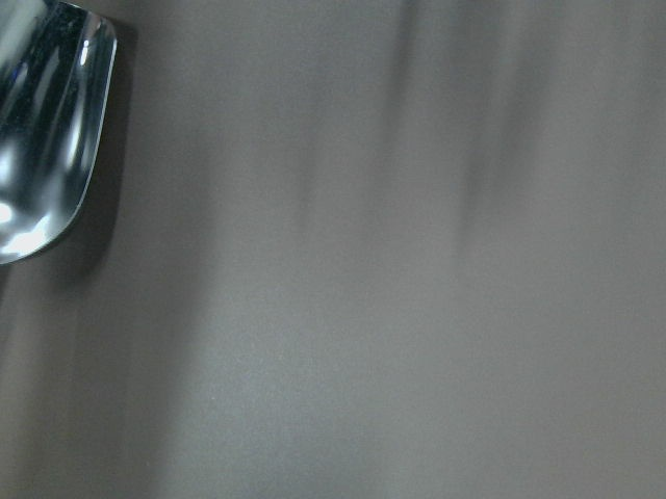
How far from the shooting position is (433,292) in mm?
290

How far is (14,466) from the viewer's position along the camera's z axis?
0.296 m

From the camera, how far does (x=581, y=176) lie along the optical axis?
284mm

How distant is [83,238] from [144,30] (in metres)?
0.122

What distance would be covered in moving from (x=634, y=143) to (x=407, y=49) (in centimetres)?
14.5

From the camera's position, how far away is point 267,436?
0.978 feet

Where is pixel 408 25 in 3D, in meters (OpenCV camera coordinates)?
(0.041, -0.124, 0.268)

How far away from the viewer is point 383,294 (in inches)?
11.36

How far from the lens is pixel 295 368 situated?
0.293m

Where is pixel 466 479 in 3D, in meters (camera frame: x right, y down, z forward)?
(0.085, 0.149, 0.307)

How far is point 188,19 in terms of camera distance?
0.867 ft

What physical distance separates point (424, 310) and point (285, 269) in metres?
0.087

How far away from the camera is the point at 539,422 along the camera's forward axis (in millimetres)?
304

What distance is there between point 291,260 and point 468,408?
0.144 meters

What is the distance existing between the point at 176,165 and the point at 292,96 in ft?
0.254

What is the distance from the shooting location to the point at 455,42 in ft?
0.888

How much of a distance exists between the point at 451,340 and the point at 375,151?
0.123 m

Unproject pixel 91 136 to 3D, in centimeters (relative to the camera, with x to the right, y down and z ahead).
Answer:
(-13.2, -6.0, 26.1)
